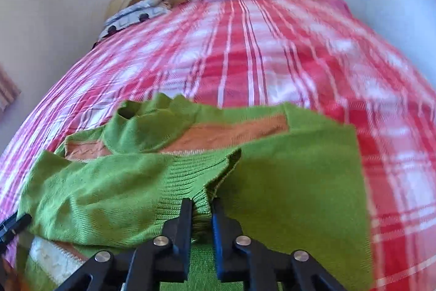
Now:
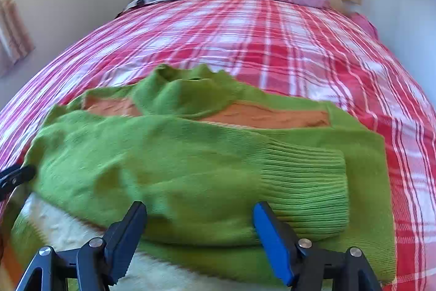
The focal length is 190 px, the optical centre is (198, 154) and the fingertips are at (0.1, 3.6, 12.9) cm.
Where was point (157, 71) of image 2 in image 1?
[119, 110]
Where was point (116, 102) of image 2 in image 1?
[92, 145]
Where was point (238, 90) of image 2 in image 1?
[193, 113]
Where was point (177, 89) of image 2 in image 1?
[135, 127]
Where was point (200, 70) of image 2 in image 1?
[157, 100]
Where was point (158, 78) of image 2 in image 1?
[119, 118]
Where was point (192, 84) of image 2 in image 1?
[147, 119]
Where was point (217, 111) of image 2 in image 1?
[174, 140]
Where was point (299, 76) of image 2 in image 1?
[259, 79]
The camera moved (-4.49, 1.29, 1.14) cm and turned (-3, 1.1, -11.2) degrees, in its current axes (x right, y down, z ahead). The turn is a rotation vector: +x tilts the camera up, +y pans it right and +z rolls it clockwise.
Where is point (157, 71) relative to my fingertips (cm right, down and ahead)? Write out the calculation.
Match in image 1: (119, 110)
Lens distortion: too large to triangulate
Depth ~ 22.1 cm
Right of the camera ~ -5.1 cm
Down from the camera ~ -10.6 cm
Offset = (right, down, depth) - fingertips = (-5.1, -10.6, 22.1) - (0.1, 3.6, 12.9) = (-5.2, -14.2, 9.2) cm
Between the fingers? no
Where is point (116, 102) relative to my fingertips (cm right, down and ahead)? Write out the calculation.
Match in image 1: (92, 145)
Lens distortion: too large to triangulate
Depth ~ 24.0 cm
Right of the camera ~ -11.3 cm
Down from the camera ~ -7.2 cm
Offset = (right, down, depth) - fingertips = (-11.3, -7.2, 24.0) - (0.1, 3.6, 12.9) = (-11.4, -10.8, 11.1) cm
Between the fingers? no
